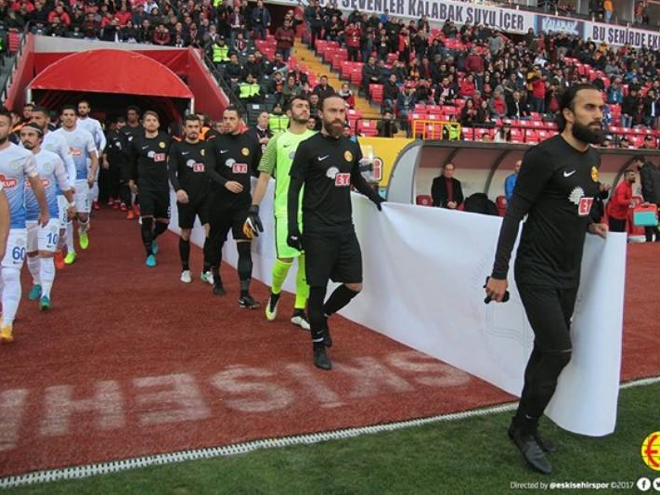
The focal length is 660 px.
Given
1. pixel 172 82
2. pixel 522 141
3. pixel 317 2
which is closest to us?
pixel 172 82

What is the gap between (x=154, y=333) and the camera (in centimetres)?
589

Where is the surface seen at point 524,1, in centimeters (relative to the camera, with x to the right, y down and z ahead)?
(1054, -1336, 3589)

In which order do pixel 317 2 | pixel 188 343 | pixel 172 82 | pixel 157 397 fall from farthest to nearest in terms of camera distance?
1. pixel 317 2
2. pixel 172 82
3. pixel 188 343
4. pixel 157 397

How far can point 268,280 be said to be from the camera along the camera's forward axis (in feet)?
26.4

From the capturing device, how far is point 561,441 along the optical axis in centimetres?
374

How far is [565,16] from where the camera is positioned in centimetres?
3469

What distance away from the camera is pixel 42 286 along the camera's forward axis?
6683 mm

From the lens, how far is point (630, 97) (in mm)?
25085

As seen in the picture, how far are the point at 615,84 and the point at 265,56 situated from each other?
15607 millimetres

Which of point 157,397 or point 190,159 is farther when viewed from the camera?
point 190,159

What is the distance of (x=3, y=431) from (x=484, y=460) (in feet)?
8.83

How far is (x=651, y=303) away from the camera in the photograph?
758 cm

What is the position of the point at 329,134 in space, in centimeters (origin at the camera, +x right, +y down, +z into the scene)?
(-1, -85, 498)

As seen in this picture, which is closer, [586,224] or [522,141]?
[586,224]

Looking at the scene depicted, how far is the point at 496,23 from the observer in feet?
106

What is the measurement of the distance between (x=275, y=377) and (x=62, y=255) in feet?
17.4

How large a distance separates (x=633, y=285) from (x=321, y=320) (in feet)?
17.5

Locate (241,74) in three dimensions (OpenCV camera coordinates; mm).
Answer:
(-2352, -4605, 17675)

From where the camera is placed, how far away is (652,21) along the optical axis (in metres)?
41.8

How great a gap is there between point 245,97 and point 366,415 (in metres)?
13.8

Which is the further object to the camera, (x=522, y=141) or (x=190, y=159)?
(x=522, y=141)

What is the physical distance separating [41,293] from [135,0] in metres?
16.5
